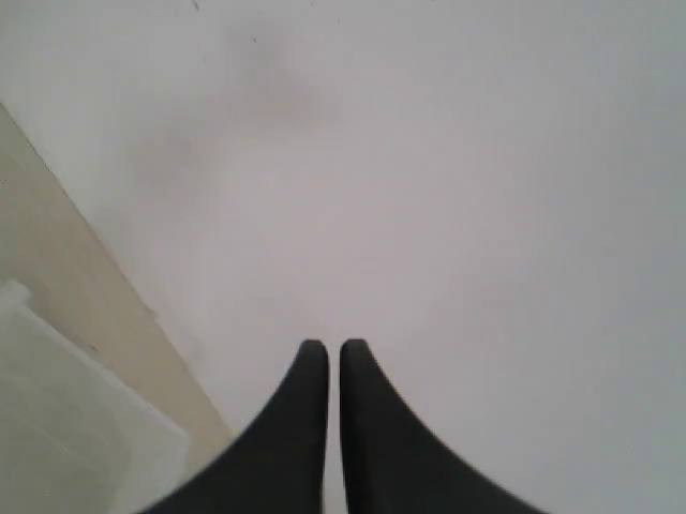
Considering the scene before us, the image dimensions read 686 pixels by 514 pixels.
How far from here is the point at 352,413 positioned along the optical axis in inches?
3.61

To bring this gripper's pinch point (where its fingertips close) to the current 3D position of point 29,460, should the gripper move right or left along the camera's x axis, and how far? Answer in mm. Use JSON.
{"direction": "left", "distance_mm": 275}

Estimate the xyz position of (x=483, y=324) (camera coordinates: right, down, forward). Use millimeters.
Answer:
(160, 101, 596)

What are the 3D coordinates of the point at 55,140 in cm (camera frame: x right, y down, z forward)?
(-39.7, -13.1, 74.0)

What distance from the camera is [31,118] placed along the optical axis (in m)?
0.748

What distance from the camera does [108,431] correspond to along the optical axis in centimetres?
55.9

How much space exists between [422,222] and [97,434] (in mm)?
411

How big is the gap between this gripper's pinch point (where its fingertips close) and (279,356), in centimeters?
57.8

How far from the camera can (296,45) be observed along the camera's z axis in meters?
0.626

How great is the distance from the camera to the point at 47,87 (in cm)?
73.6

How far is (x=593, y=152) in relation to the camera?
0.542m

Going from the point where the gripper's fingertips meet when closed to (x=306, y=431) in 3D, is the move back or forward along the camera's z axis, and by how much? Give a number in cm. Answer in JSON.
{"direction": "back", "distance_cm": 4.0}

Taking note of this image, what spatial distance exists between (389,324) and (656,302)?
0.280 m

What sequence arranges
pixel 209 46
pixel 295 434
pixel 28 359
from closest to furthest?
1. pixel 295 434
2. pixel 28 359
3. pixel 209 46

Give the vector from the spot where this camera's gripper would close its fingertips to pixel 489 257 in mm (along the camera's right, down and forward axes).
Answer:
(164, -7, 466)

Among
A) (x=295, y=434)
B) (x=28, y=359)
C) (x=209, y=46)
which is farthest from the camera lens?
(x=209, y=46)

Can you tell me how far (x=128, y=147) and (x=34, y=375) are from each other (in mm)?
315

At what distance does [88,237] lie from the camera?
72.8 cm

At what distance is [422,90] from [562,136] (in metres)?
0.154

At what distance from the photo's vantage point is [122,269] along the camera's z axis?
72.8cm

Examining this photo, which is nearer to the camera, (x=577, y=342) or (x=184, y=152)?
(x=577, y=342)

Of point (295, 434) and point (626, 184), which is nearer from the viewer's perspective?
point (295, 434)

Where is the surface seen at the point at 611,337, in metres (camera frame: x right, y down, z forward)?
(0.281, 0.107, 0.556)

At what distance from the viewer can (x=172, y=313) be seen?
2.345ft

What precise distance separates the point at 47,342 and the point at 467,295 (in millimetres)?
437

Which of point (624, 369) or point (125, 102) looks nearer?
point (624, 369)

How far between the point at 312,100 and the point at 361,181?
114 mm
